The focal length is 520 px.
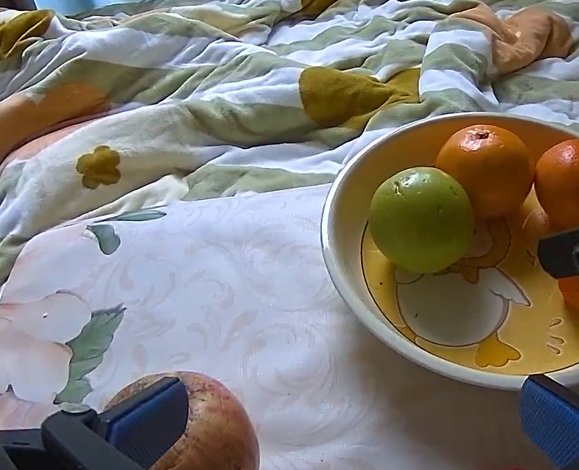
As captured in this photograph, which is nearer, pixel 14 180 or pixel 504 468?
pixel 504 468

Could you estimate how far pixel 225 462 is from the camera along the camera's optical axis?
176mm

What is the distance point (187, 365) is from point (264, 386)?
0.045 meters

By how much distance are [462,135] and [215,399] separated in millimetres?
196

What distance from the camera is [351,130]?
671 millimetres

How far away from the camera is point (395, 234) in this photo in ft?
0.824

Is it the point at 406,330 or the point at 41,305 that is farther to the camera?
the point at 41,305

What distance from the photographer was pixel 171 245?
13.01 inches

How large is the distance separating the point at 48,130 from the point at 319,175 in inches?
18.72

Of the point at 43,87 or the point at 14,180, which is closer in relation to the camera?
the point at 14,180

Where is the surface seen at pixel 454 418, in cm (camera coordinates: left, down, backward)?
(-7.5, 8.5, -21.9)

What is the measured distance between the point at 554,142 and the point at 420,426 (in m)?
0.202

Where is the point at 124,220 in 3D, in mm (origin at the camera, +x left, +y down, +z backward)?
(120, -12, -362)

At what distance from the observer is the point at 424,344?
24.2 cm

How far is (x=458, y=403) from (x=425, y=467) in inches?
1.41

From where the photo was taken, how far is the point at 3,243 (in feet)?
2.109

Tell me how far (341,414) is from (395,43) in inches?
28.67

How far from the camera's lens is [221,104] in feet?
2.345

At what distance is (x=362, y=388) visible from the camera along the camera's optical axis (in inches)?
9.41

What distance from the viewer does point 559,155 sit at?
0.260 metres

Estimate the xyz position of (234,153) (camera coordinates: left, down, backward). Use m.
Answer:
(0.075, -0.110, -0.693)

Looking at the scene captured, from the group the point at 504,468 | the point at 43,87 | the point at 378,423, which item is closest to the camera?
the point at 504,468

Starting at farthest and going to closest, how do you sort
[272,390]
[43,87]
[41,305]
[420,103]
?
1. [43,87]
2. [420,103]
3. [41,305]
4. [272,390]
